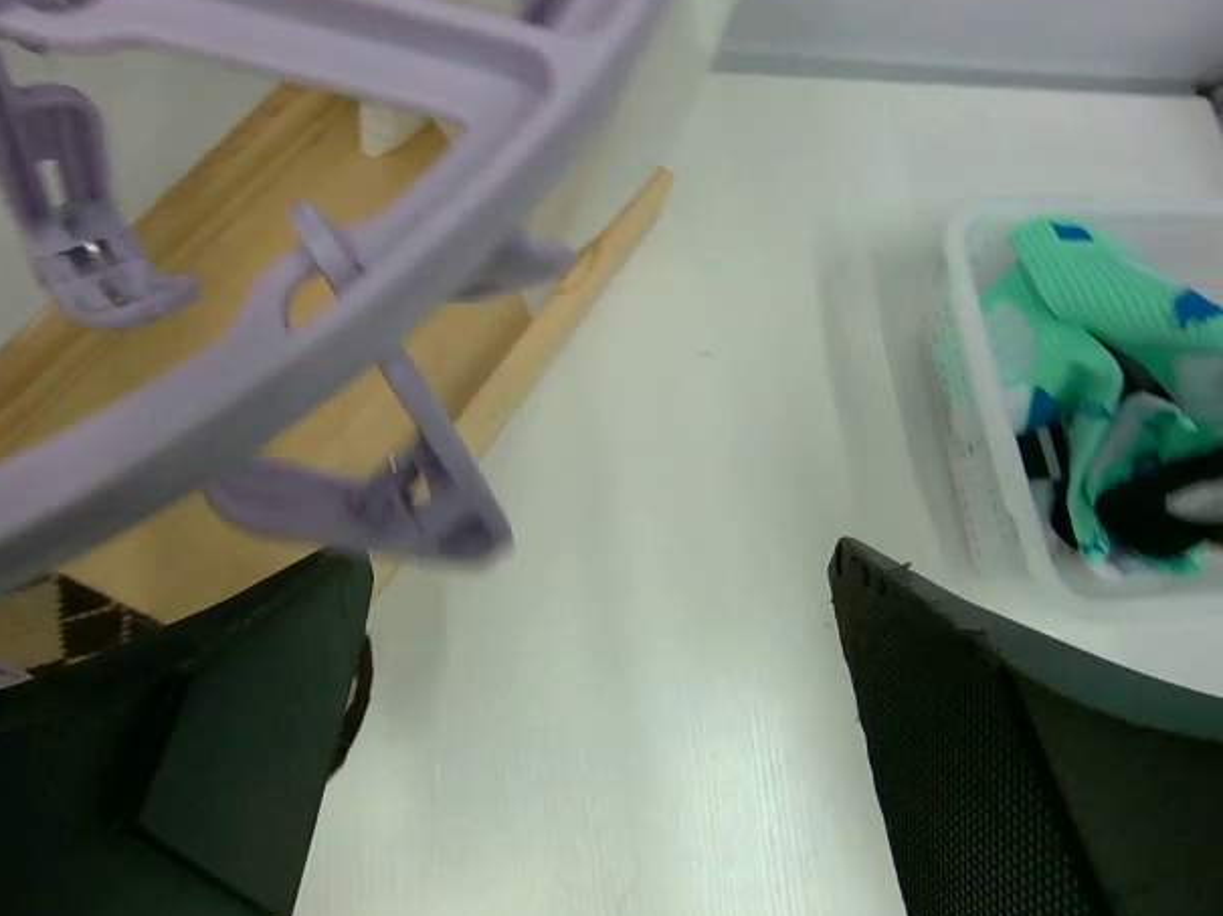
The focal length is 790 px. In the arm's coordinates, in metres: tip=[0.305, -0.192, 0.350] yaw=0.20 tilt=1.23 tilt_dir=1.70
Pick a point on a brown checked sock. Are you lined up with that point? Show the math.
Brown checked sock: pixel (51, 615)
Where the gripper would land, going straight down: (486, 687)
Error right in the picture ≈ -0.233 m
Error up in the picture ≈ 0.030 m
Picture right, in the arm's axes = (cos(yaw), sin(yaw)) = (cos(0.20), sin(0.20)) = (0.980, 0.199)
Picture up, in the arm's axes = (-sin(yaw), cos(yaw)) = (-0.199, 0.980)
Move = error right · picture right + error up · picture up = -0.233 · (0.980, 0.199) + 0.030 · (-0.199, 0.980) = (-0.234, -0.017) m
New position = tip + move = (0.305, -0.192) + (-0.234, -0.017) = (0.071, -0.209) m
Length of the move = √((-0.234)² + (-0.017)²) = 0.235 m
Lined up (within 0.02 m)? 0.235 ≥ 0.02, so no
